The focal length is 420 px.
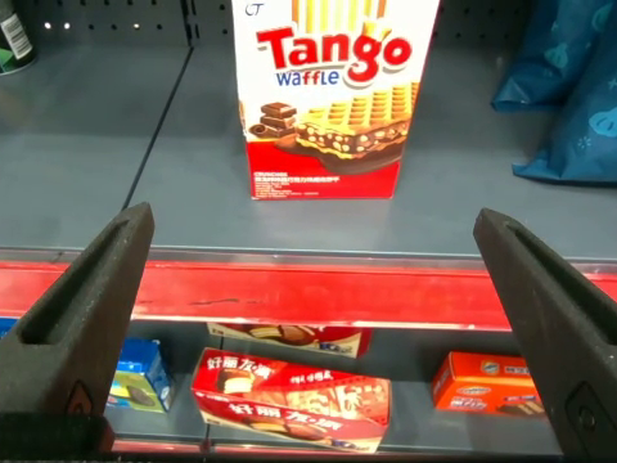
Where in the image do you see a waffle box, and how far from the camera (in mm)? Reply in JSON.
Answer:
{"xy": [327, 95], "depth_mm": 233}

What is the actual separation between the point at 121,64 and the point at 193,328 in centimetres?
40.2

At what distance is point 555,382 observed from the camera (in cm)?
8.9

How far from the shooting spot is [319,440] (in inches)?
21.35

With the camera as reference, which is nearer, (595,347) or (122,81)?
(595,347)

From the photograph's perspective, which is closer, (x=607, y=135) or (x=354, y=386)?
(x=607, y=135)

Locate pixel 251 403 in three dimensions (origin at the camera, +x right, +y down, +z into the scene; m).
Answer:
(-0.068, 0.202, 0.491)

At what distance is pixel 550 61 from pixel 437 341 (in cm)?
43.8

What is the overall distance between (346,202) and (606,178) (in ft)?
0.56

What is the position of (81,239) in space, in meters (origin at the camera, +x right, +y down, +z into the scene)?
(-0.142, 0.005, 0.255)

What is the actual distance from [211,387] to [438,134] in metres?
0.38

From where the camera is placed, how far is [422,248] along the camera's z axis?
10.22 inches

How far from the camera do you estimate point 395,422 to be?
0.58 m

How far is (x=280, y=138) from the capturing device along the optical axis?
25.0 cm

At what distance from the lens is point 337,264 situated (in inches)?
9.90

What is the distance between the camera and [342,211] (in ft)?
0.91

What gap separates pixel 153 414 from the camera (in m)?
0.57

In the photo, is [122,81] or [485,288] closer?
[485,288]
